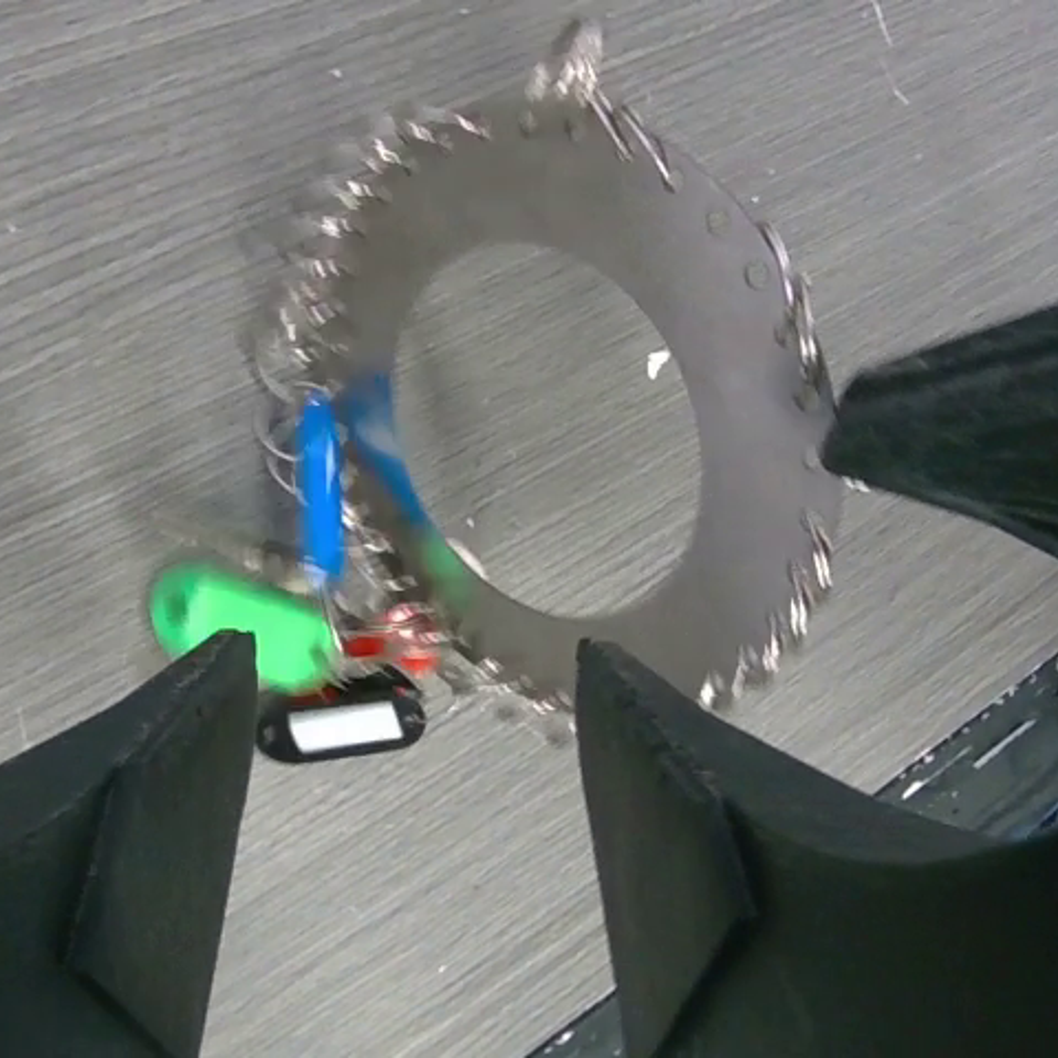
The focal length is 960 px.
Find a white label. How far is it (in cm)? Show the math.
Location: (360, 726)
Edges: (292, 734), (397, 719)
Size in the image = √((397 - 292)² + (734 - 719)²) = 106 px
Actual size ≈ 2.8 cm
Distance from the camera = focal length · actual size / size in the image = 960 · 2.8 / 106 = 25.4 cm
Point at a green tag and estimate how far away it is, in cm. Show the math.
Location: (203, 600)
Edges: (150, 596), (337, 658)
Size in the image = √((337 - 150)² + (658 - 596)²) = 197 px
Actual size ≈ 5.2 cm
Distance from the camera = focal length · actual size / size in the image = 960 · 5.2 / 197 = 25.3 cm
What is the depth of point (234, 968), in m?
0.273
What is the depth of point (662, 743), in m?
0.094
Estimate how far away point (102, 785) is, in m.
0.083
